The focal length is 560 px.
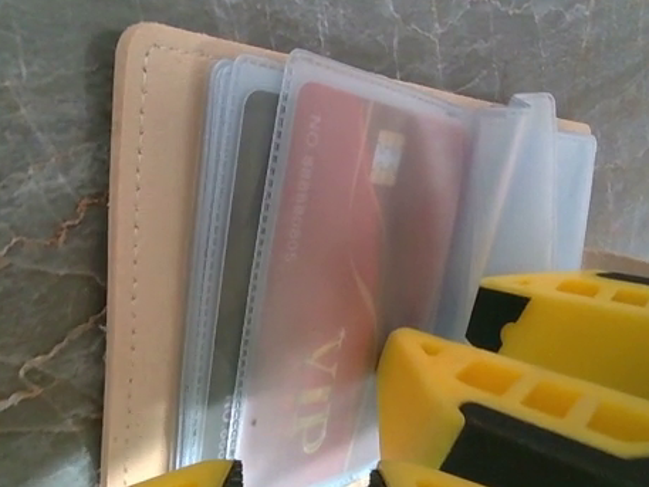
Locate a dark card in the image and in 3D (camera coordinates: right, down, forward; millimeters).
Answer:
(253, 192), at (-13, -9, 100)

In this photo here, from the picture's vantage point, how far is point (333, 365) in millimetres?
122

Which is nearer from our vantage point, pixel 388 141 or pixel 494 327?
pixel 388 141

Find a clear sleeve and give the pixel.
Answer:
[279,403]

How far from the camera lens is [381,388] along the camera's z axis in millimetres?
129

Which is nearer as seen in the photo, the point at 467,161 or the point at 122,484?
the point at 122,484

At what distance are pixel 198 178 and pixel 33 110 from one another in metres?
0.027

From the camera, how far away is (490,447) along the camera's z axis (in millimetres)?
90

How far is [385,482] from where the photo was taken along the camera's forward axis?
8.0 centimetres

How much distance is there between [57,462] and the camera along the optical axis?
0.092 metres

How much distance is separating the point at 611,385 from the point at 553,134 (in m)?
0.068

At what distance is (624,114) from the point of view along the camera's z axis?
0.689ft

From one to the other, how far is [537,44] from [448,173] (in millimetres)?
57

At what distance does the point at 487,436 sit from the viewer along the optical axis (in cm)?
9.0

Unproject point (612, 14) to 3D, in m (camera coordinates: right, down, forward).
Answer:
(0.093, -0.073, 0.188)

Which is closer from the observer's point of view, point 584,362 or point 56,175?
point 56,175

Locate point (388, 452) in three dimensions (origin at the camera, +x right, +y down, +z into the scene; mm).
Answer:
(14, 45, 118)

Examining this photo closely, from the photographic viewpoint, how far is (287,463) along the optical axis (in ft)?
0.396
